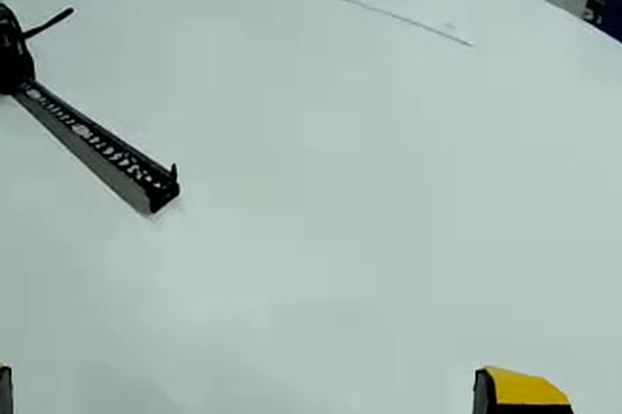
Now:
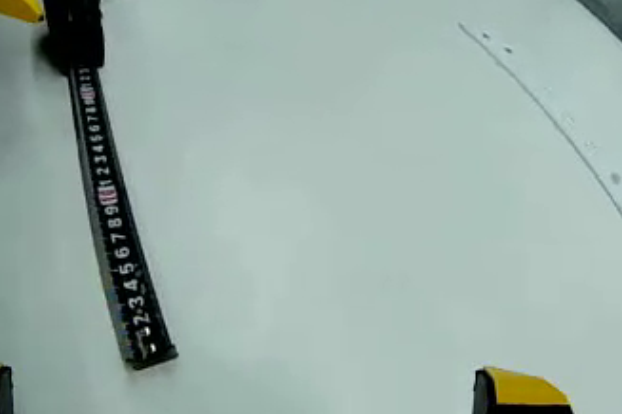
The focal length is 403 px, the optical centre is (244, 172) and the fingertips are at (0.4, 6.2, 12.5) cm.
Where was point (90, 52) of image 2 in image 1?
[23, 72]
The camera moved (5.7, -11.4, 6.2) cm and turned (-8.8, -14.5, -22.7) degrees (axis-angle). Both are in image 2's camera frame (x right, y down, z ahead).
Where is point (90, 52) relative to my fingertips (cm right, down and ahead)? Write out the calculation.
In image 1: (23, 72)
Lens distortion: too large to triangulate
Estimated depth ≈ 30.0 cm
Right of the camera ≈ -12.5 cm
Down from the camera ≈ -9.8 cm
Offset = (right, down, depth) - fingertips = (-12.5, -9.8, 30.0) - (0.4, 6.2, 12.5) = (-12.9, -16.0, 17.5) cm
Would the fingertips close on that exact spot? no
